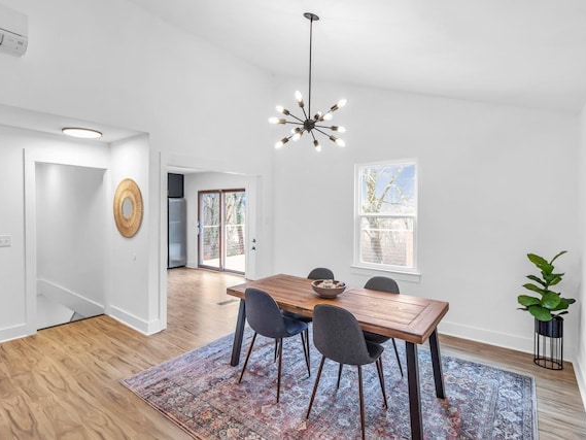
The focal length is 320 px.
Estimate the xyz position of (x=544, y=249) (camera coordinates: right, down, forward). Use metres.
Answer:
(2.53, 0.30, 3.27)

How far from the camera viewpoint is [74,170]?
16.3 ft

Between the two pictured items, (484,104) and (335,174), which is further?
(335,174)

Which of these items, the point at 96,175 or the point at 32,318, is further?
the point at 96,175

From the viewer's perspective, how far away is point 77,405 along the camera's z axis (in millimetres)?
2452

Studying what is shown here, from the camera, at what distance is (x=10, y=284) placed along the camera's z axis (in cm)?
366

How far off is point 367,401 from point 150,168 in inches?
127

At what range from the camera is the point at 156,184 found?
3.80 m

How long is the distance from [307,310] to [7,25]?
3158mm

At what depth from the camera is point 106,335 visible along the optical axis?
12.5 ft

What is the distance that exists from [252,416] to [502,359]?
2536 millimetres

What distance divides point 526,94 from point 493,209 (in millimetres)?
1199

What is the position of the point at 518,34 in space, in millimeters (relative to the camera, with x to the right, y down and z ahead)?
(1343, -1104, 1934)

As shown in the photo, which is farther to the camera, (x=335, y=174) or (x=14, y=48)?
(x=335, y=174)

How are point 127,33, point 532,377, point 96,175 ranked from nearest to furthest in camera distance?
1. point 532,377
2. point 127,33
3. point 96,175

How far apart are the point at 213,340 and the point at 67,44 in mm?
3280

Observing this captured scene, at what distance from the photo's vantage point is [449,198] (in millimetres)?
3773

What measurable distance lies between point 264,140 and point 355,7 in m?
3.14

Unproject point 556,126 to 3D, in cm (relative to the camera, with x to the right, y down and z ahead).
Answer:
(256, -91, 316)

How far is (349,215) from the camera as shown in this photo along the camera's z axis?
4599 mm

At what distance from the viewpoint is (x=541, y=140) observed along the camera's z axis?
3229 mm

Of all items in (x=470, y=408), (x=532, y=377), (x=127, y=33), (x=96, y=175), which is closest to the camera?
(x=470, y=408)

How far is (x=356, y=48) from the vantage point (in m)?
3.01
